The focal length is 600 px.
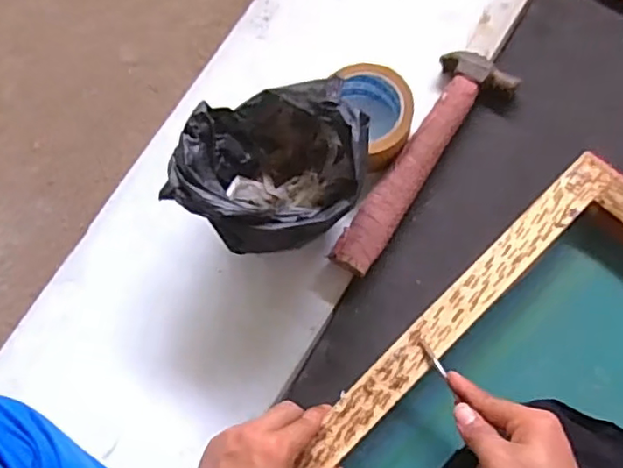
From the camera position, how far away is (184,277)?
0.620 m

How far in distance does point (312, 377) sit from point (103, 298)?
0.236m

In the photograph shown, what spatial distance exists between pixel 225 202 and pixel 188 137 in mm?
63

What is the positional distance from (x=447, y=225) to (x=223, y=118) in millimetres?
248

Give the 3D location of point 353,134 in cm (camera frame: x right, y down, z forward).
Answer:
(3.3, -8.1, 51.3)

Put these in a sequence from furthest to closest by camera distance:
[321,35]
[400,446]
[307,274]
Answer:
[321,35] > [307,274] > [400,446]

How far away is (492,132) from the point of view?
63.7 centimetres

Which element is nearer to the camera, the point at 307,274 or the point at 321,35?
the point at 307,274

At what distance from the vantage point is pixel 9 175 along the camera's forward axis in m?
0.696

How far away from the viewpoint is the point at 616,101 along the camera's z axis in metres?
0.650

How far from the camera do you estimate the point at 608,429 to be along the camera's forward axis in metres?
0.535

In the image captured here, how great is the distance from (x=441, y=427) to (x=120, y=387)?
1.038ft

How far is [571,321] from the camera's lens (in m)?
0.580

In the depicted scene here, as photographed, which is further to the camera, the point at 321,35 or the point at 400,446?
the point at 321,35

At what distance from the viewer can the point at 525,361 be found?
571 mm

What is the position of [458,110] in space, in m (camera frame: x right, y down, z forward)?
(0.144, -0.120, 0.623)

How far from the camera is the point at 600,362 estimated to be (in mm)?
565

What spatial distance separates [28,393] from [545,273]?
1.727 feet

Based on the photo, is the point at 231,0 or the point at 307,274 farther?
the point at 231,0

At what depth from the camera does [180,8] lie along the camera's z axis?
0.745 m

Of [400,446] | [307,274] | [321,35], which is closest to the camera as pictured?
[400,446]

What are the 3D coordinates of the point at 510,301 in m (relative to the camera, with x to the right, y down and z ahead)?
(0.188, 0.066, 0.584)

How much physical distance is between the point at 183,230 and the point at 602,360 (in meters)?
0.426
